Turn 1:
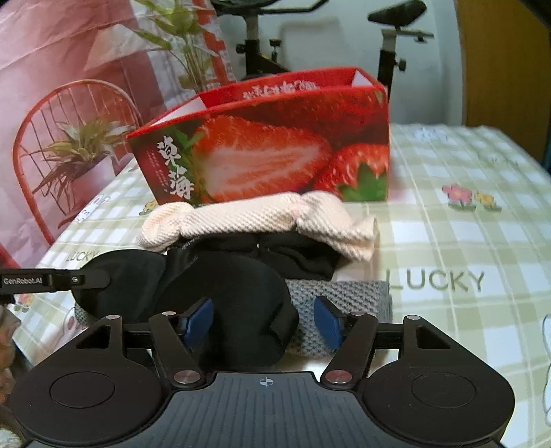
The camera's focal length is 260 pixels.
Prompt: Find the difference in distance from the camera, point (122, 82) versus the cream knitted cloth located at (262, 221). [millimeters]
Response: 337 mm.

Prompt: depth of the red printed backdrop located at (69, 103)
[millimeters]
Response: 438 mm.

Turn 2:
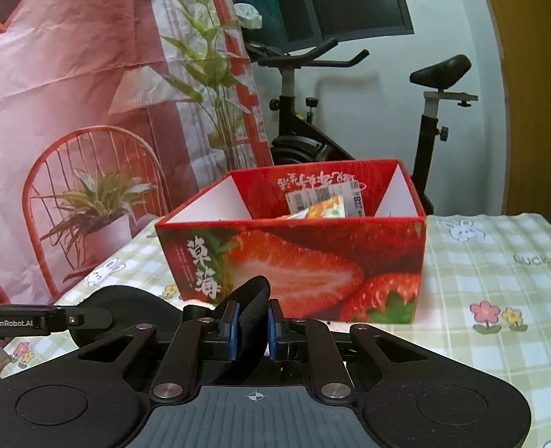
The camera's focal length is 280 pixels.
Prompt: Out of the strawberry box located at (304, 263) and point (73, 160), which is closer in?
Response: The strawberry box located at (304, 263).

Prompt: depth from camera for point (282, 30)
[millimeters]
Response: 1378 mm.

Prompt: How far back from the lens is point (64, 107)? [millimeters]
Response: 486 mm.

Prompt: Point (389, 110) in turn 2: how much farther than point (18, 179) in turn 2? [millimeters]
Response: 726 mm.

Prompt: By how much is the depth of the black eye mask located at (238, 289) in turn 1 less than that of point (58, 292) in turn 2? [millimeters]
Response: 366 mm.

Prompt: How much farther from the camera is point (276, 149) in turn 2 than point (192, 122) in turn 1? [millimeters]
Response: 968 mm.

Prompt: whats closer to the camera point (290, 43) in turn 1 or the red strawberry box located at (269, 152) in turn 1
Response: The red strawberry box located at (269, 152) in turn 1.

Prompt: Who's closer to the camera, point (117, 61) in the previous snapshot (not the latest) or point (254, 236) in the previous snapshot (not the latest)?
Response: Point (254, 236) in the previous snapshot (not the latest).

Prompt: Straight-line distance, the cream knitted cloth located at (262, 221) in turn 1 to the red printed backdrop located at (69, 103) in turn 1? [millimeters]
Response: 633 mm.

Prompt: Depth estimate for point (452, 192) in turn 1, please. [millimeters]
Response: 243 mm.

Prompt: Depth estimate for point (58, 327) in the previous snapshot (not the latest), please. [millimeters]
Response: 233 mm.

